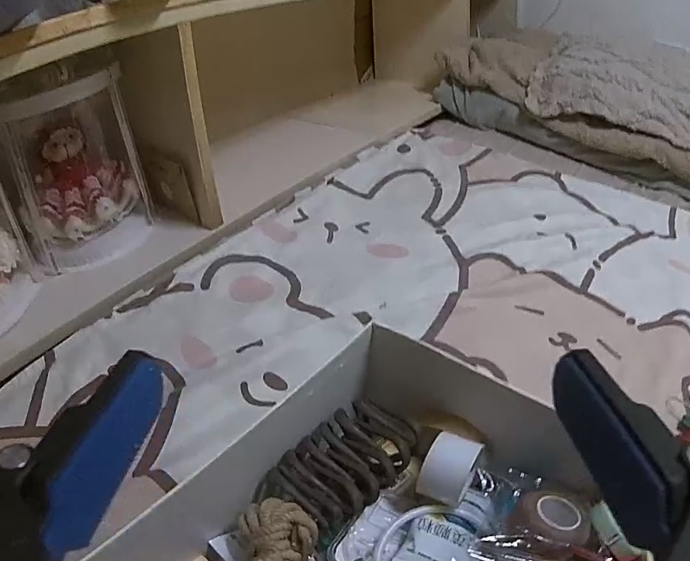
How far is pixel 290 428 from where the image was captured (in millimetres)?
279

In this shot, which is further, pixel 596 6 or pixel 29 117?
pixel 596 6

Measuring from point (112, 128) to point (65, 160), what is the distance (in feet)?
0.270

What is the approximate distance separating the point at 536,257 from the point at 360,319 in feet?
0.814

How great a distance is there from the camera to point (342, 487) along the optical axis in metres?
0.269

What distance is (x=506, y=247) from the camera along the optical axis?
0.581 metres

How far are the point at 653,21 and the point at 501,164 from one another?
687 millimetres

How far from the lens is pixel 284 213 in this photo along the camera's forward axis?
0.595 metres

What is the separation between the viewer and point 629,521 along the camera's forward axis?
72mm

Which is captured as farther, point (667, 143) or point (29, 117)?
point (667, 143)

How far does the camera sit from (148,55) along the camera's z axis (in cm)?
45.0

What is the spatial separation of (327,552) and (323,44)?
0.953 m

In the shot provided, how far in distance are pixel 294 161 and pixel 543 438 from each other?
0.562 m

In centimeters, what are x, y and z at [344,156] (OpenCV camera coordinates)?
(-0.1, -19.2, 72.3)

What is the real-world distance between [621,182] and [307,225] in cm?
53.6

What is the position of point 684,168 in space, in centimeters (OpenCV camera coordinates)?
(58.7, -17.4, 65.5)

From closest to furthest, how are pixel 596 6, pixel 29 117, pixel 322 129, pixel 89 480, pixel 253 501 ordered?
1. pixel 89 480
2. pixel 253 501
3. pixel 29 117
4. pixel 322 129
5. pixel 596 6

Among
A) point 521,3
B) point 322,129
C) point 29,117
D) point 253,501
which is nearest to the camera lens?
point 253,501

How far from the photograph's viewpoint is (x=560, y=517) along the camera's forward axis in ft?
0.757

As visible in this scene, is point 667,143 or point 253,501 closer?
point 253,501

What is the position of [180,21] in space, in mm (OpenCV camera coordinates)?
(-168, -254, 406)

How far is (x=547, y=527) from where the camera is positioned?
0.221m

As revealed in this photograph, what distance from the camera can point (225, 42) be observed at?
2.432 ft
